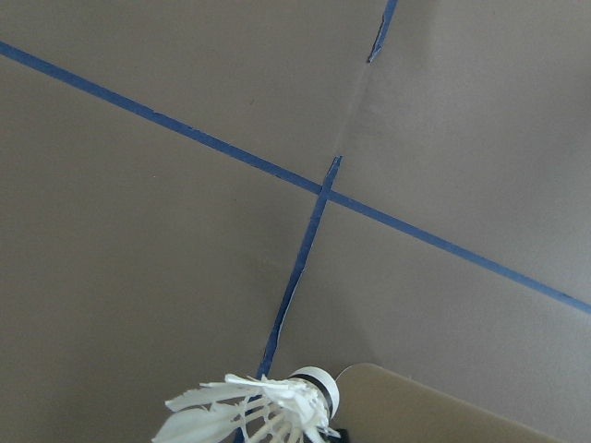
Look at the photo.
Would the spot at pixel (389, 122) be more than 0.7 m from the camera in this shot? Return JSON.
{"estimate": false}
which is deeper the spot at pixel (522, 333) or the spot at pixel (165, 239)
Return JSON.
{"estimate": "spot at pixel (522, 333)"}
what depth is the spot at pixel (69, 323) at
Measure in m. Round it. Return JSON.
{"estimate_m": 0.33}
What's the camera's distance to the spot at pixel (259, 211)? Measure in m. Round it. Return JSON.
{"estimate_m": 0.39}
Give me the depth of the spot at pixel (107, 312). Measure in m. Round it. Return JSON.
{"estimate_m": 0.34}
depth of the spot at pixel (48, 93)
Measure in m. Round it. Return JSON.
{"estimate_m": 0.35}
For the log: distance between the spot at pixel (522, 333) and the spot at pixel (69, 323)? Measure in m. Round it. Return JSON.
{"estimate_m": 0.43}
